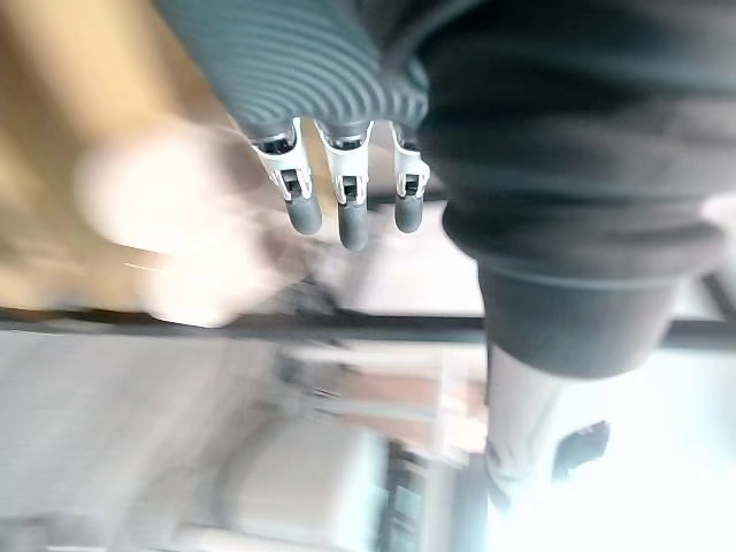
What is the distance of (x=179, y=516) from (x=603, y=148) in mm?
1250

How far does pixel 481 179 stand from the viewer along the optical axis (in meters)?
0.074

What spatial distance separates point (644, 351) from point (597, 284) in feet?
0.100

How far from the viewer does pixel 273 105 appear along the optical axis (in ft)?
0.270

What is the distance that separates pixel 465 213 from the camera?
84 mm

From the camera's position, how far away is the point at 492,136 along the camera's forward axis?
0.065 metres

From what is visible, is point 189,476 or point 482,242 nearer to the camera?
point 482,242

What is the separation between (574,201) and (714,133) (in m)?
0.022

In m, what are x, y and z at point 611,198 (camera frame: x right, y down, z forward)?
(0.045, -0.017, 0.067)

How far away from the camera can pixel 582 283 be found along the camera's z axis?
0.080 meters

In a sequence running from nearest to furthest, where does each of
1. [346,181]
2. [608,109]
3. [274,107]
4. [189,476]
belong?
[608,109] < [274,107] < [346,181] < [189,476]

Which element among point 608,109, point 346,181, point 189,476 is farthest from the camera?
point 189,476

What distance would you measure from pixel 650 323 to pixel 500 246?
1.74 inches

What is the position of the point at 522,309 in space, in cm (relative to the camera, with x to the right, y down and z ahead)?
(3.9, 0.7, 9.4)

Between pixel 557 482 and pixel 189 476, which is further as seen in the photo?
pixel 189 476

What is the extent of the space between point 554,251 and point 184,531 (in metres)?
1.200

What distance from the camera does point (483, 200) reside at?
78mm

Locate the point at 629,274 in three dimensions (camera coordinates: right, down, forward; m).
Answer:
(0.055, -0.002, 0.077)

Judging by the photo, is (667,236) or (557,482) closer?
(667,236)

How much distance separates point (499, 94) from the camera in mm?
60

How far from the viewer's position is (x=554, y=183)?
6.8 centimetres

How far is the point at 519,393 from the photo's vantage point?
0.117m

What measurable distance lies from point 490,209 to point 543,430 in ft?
0.305
